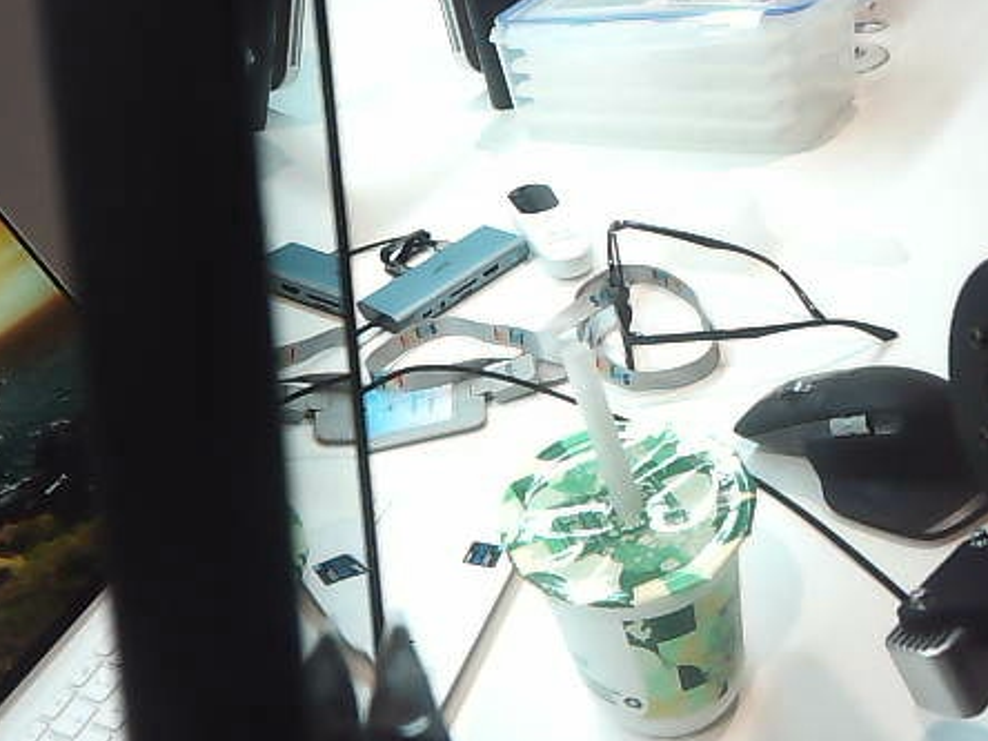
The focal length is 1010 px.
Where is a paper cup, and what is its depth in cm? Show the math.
Position in the image: (644, 593)
Endpoints: (528, 583), (737, 583)
Size in pixels = 737 - 528 = 209 px
Physical size ≈ 7.2 cm
Distance = focal length * physical size / size in pixels = 1010 * 7.2 / 209 = 34.8 cm
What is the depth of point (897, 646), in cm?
30.2
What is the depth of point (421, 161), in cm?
94.6
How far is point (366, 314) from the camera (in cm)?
70.3
